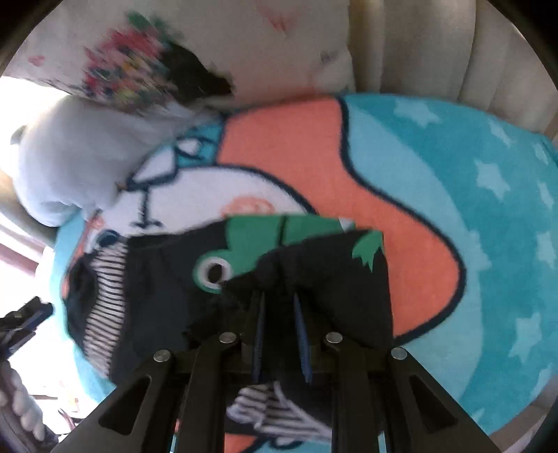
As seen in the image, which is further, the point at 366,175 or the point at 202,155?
the point at 202,155

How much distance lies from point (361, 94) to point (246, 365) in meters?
0.27

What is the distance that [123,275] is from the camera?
0.576 feet

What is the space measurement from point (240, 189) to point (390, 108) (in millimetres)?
183

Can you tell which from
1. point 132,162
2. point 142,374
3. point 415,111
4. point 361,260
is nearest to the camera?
point 142,374

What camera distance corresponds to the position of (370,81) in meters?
0.18

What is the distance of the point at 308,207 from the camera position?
0.16 metres

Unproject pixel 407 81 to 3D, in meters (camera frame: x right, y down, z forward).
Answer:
(0.160, -0.191, 0.169)

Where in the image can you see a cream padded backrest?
(435, 45)

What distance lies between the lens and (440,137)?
15.3 cm

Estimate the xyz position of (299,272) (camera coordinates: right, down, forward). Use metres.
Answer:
(0.013, 0.019, 0.120)

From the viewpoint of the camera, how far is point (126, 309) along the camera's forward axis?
0.546ft

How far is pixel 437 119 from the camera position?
0.16 metres

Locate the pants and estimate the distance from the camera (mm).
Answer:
[167, 289], 160 mm

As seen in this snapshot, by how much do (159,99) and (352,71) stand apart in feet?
0.66

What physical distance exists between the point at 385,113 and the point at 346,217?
13.3 centimetres

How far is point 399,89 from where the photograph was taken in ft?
0.60

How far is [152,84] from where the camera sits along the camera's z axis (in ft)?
0.42

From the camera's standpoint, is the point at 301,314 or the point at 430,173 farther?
the point at 430,173
